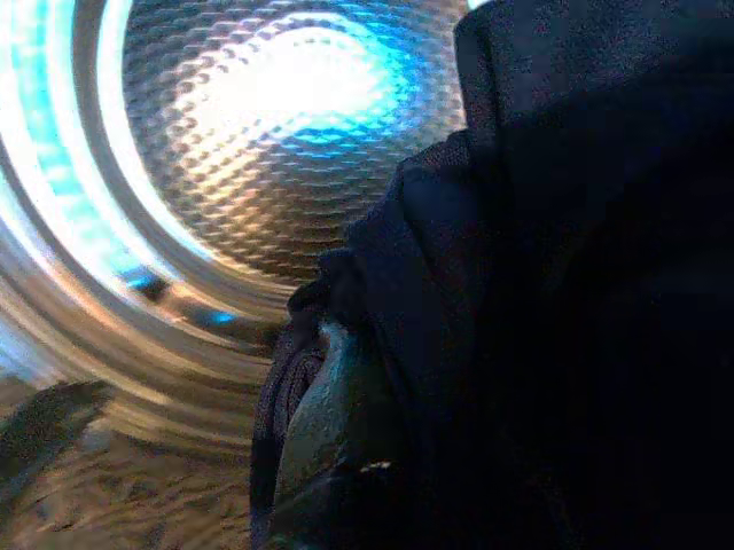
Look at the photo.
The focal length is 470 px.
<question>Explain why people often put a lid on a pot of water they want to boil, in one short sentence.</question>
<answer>A lid traps heat, so the water boils faster.</answer>
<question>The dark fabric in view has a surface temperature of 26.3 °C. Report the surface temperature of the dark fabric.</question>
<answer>26.3 °C</answer>
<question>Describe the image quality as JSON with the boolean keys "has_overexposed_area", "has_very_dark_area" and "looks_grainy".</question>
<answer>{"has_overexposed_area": true, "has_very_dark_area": true, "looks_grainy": true}</answer>
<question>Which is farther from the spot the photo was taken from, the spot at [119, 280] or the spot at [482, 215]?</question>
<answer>the spot at [119, 280]</answer>
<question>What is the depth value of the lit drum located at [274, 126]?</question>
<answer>35.7cm</answer>
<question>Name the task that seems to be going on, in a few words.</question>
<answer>Loading or unloading laundry</answer>
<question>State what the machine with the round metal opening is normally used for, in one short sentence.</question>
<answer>It is normally used for doing laundry.</answer>
